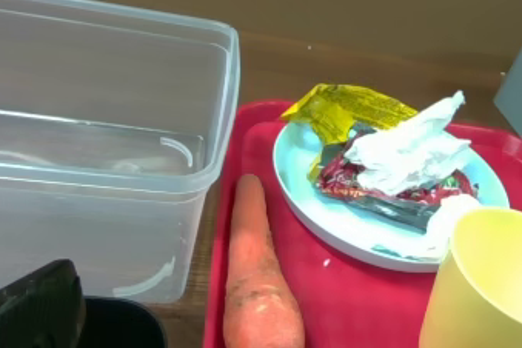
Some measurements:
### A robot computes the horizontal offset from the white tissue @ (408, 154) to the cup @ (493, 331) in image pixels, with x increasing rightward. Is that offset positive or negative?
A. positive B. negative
A. positive

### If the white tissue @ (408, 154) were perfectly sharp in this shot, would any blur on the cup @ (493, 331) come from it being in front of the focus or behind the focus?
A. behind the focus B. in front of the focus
B. in front of the focus

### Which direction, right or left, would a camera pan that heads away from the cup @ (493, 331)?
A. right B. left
B. left

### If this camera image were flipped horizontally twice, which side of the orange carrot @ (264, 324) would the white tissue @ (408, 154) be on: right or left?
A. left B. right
B. right

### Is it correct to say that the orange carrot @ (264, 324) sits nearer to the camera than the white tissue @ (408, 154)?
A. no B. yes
B. yes

